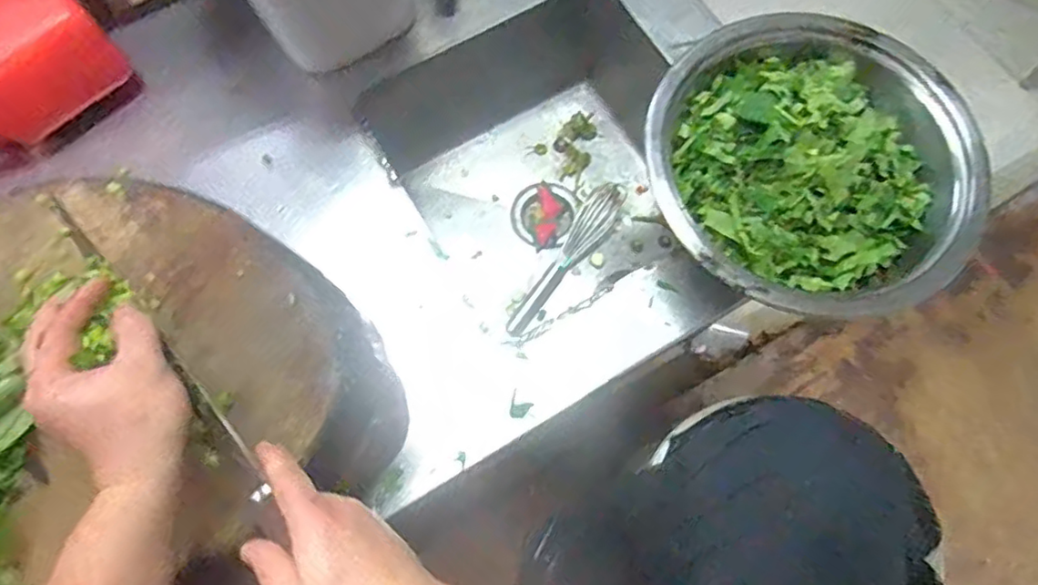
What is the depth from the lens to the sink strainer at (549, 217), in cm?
104.9
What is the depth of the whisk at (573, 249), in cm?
99.1
